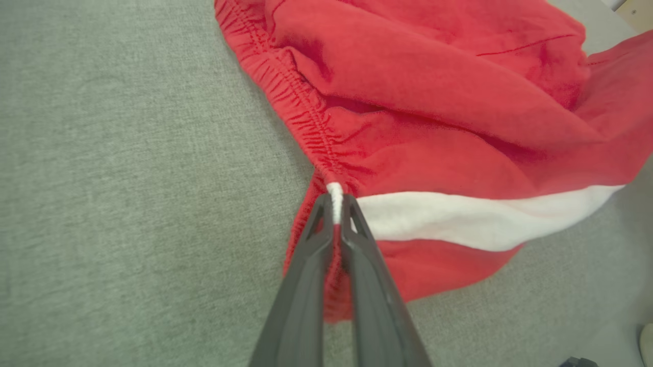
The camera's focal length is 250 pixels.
> Has the elastic waistband near (300,117) got more than 0.09 meters of space between it and the camera?
A: No B: Yes
B
> How far is pixel (574,117) from me, looking through this camera?
A: 0.175 meters B: 0.117 meters
B
> Tell me the distance between the camera and pixel (271,39).
A: 0.134 meters B: 0.211 meters
A
> How far away does pixel (402,69) sit from the point where this was shot?
A: 0.115 meters B: 0.218 meters
A
> Please determine how far apart pixel (240,220) and the elastic waistband near (300,117) are.
A: 0.153 meters B: 0.094 meters C: 0.249 meters D: 0.057 meters
D
> Looking at this photo, what's the depth of pixel (426,59)?
A: 0.250 meters B: 0.115 meters
B
